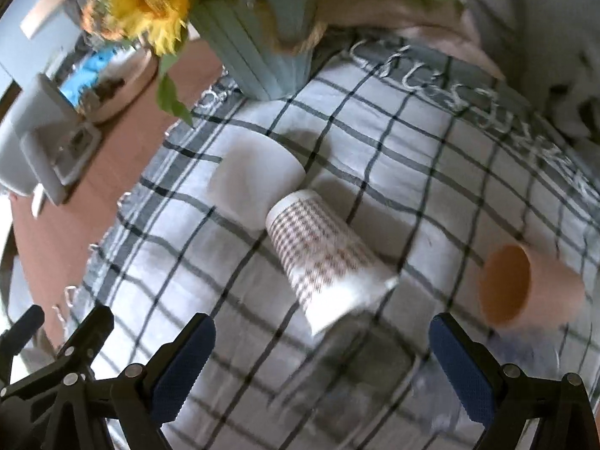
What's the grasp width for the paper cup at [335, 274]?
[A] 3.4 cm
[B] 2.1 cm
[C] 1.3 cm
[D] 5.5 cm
D
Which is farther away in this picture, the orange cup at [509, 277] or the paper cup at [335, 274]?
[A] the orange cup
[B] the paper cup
A
